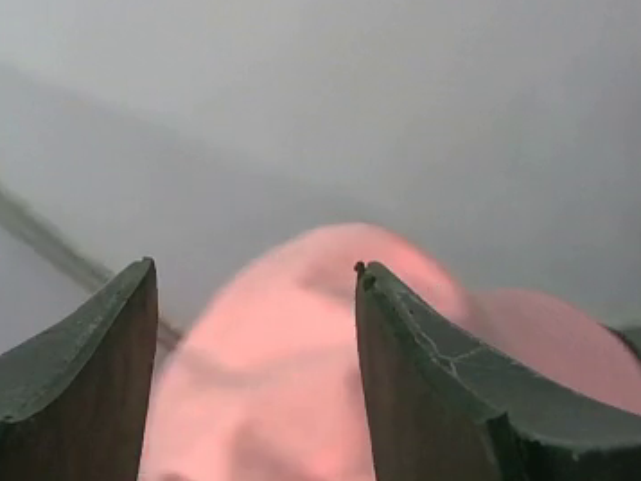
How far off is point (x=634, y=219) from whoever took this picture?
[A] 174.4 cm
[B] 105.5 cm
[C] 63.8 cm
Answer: [C] 63.8 cm
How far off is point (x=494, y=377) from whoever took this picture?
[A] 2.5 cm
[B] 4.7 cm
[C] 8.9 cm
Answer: [C] 8.9 cm
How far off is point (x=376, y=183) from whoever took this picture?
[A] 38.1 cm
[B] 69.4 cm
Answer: [B] 69.4 cm
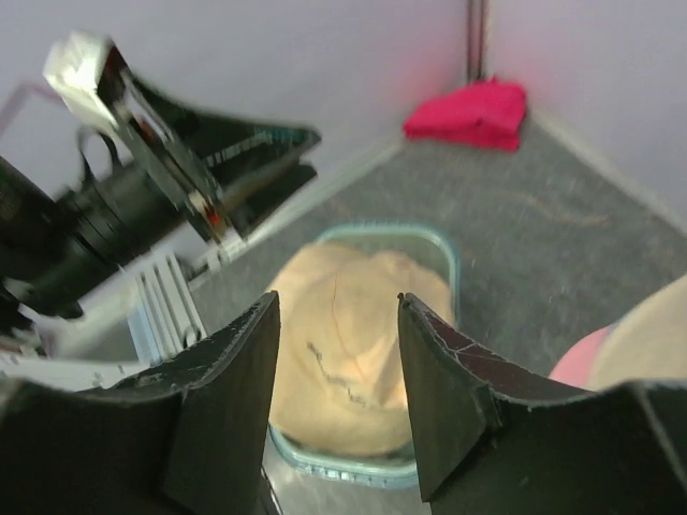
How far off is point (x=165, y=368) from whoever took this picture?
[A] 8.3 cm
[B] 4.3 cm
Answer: [A] 8.3 cm
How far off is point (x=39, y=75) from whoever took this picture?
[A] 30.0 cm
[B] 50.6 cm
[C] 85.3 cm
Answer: [B] 50.6 cm
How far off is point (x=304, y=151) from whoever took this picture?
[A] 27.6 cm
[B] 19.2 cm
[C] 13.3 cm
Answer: [A] 27.6 cm
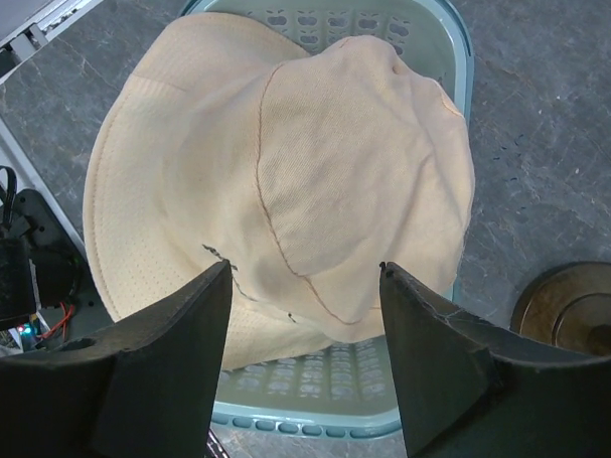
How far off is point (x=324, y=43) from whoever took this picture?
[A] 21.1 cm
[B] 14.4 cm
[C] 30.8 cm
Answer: [C] 30.8 cm
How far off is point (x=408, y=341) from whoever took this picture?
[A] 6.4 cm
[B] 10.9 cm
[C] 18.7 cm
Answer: [B] 10.9 cm
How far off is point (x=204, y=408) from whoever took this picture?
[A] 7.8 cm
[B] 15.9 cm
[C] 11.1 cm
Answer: [C] 11.1 cm
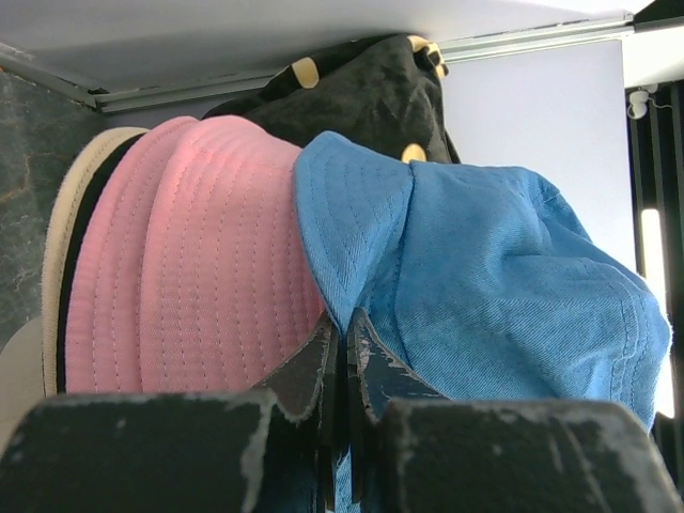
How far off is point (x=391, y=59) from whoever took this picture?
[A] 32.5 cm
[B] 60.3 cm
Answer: [B] 60.3 cm
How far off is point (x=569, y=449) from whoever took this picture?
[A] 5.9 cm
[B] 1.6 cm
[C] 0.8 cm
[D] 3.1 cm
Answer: [D] 3.1 cm
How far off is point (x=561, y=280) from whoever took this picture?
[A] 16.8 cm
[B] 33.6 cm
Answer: [A] 16.8 cm
